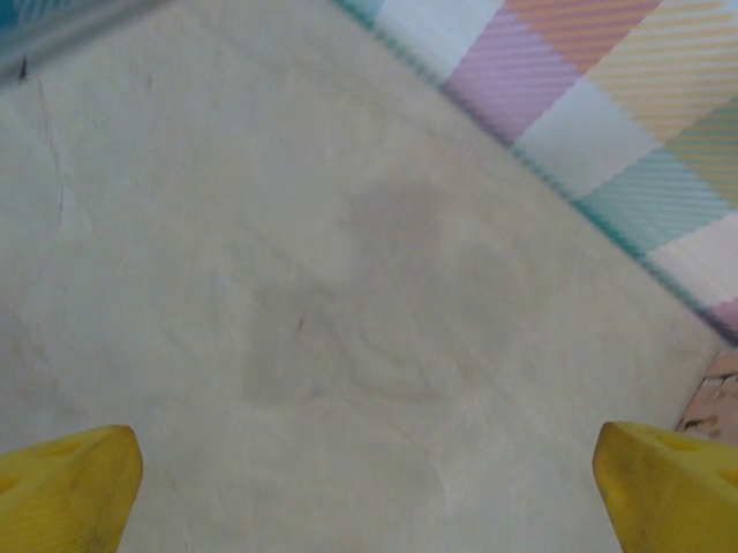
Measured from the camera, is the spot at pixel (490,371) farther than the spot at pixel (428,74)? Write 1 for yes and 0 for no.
0
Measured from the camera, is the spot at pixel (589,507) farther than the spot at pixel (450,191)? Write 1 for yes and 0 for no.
0
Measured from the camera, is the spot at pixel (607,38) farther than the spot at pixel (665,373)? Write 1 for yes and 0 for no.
0
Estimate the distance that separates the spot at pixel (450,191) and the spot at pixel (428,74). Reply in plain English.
About 13.1 centimetres, straight-line.
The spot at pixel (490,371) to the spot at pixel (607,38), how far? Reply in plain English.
approx 26.4 centimetres
